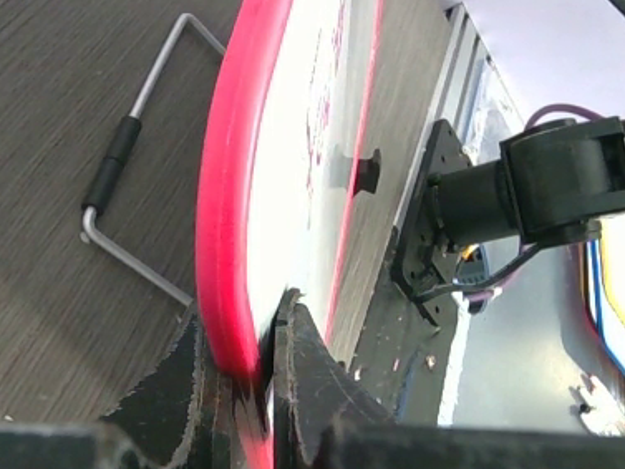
How far does the camera sit from the surface at 115,360, in cm? Round it.
Answer:
27 centimetres
From where this photo was taken, how far away is the surface at 70,435, in cm? Round it.
Answer:
3 centimetres
depth check: the surface at 503,463 beyond the surface at 126,309? (yes/no)
Answer:
No
Are the camera and the surface at 115,211 separated by more than 10 centimetres? (yes/no)
Answer:
Yes
